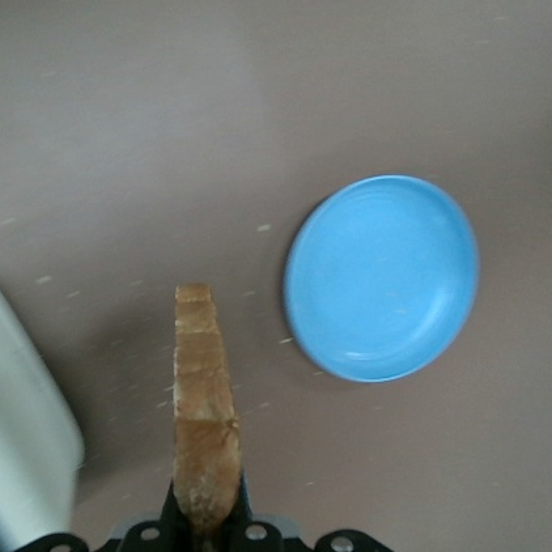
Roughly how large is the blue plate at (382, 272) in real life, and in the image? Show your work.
Real size ≈ 19.8 cm
Opposite edges: (381, 177), (381, 379)
Apparent size = 379 − 177 = 202 px
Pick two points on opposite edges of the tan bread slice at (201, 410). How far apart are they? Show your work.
Real size ≈ 1.6 cm
Opposite edges: (174, 410), (233, 410)
Apparent size = 233 − 174 = 59 px
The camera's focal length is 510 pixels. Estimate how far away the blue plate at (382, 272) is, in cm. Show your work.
Distance from the camera = focal length × real size / apparent size = 510 × 19.8 / 202 = 50.0 cm
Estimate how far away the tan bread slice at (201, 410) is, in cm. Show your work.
Distance from the camera = focal length × real size / apparent size = 510 × 1.6 / 59 = 13.8 cm
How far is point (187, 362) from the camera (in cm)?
15.9
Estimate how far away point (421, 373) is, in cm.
54.3
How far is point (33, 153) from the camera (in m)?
0.405
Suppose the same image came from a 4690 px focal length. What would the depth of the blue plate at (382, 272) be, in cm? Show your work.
Distance from the camera = focal length × real size / apparent size = 4690 × 19.8 / 202 = 459.7 cm
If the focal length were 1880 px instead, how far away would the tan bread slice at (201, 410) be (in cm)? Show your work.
Distance from the camera = focal length × real size / apparent size = 1880 × 1.6 / 59 = 51.0 cm
